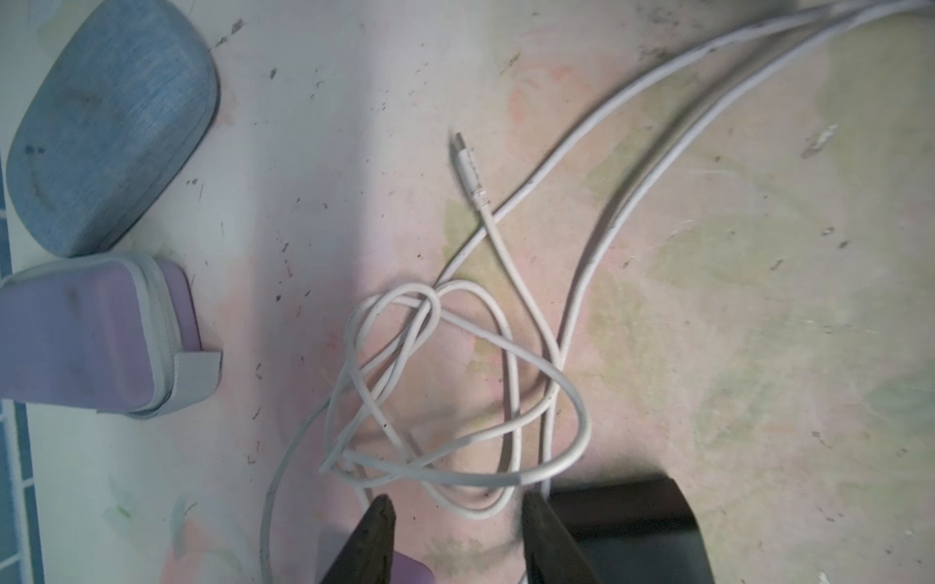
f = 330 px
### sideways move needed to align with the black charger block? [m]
0.063 m right

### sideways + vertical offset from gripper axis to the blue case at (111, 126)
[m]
0.164 m left / 0.092 m up

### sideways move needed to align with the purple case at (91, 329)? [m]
0.171 m left

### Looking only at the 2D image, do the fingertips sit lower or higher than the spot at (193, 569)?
higher

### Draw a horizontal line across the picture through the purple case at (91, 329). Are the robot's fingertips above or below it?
below

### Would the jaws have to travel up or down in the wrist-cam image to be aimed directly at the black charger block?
down

